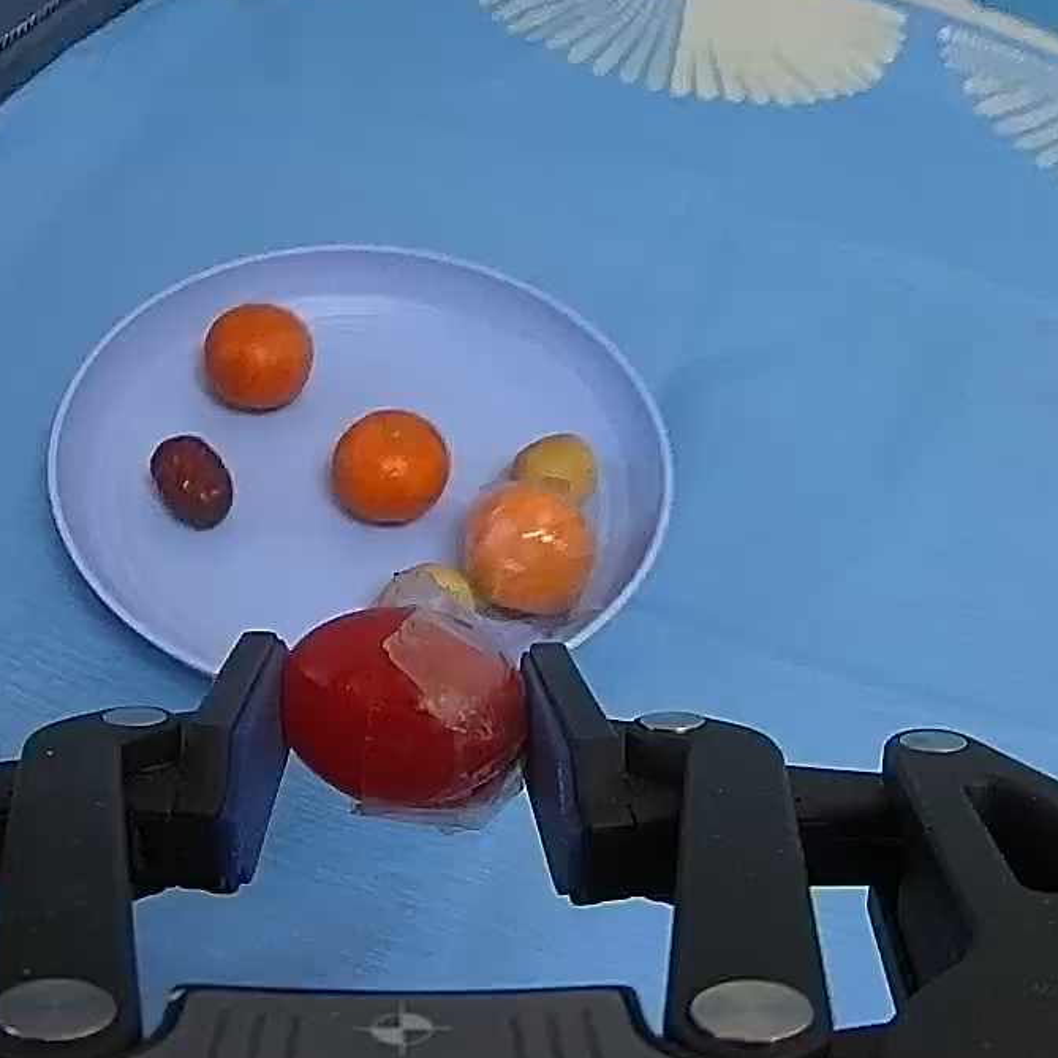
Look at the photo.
Q1. Is the small orange fruit at (394, 460) narrower than 5 centimetres or not? (yes/no)
A1. yes

Q2. With respect to the plate at (446, 339), what is the relative position of the small orange fruit at (394, 460) along the camera's left/right, up/down and forward/back axes? Round it.
A2. left: 2 centimetres, down: 4 centimetres and back: 7 centimetres

